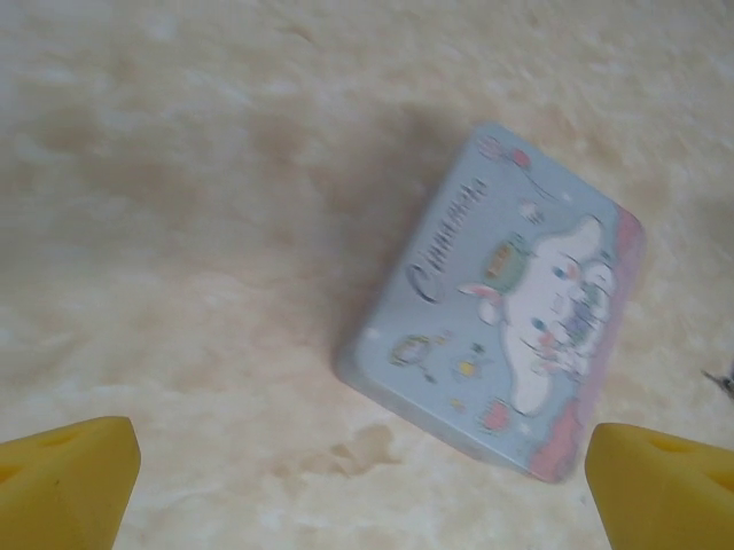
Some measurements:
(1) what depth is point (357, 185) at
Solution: Looks like 326 mm.
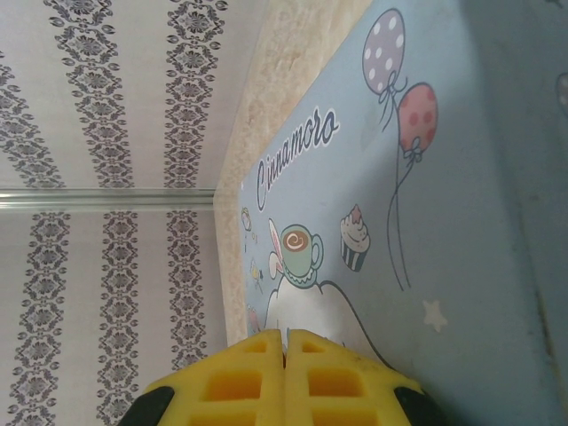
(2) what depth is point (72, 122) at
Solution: Looks like 570 mm.
